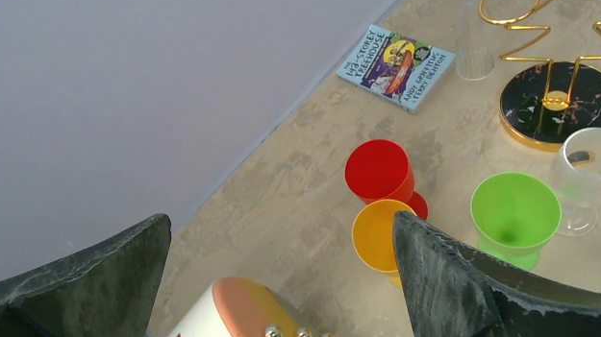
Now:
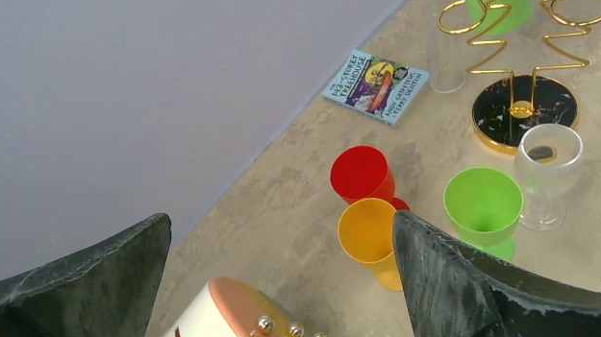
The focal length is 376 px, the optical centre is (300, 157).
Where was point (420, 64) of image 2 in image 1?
[444, 44]
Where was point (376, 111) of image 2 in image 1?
[394, 95]
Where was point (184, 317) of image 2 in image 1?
[186, 323]
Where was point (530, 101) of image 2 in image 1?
[567, 92]
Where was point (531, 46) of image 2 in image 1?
[570, 28]
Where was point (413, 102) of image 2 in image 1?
[435, 86]
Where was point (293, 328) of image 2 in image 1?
[301, 334]
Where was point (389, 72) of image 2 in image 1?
[410, 52]
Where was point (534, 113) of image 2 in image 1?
[570, 106]
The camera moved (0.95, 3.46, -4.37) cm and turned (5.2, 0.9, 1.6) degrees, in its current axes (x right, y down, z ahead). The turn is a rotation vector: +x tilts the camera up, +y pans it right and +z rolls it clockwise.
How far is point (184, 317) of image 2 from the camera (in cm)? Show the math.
Same point in image 1: (186, 323)
Lens distortion: small
Corrected for the turn = (186, 323) rotated by (-5.2, -0.9, -1.6) degrees = (179, 370)
Parallax in y = 370 - 317 = 53 px
Pixels from centre = 370 - 157 = 213 px
Depth = (focal length * move down - pixels from centre * move ahead) / parallax = (376 * 3.46 - 213 * (-4.37)) / 53 = (1300.96 - (-930.81)) / 53 = 2231.77 / 53 = 42.1 cm
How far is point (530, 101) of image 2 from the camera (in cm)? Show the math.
Same point in image 1: (567, 92)
Lens distortion: small
Corrected for the turn = (567, 92) rotated by (-5.2, -0.9, -1.6) degrees = (554, 120)
Parallax in x = 554 - 530 = 24 px
Pixels from centre = 554 - 300 = 254 px
Depth = (focal length * move right - pixels from centre * move ahead) / parallax = (376 * 0.95 - 254 * (-4.37)) / 24 = (357.2 - (-1109.98)) / 24 = 1467.18 / 24 = 61.1 cm
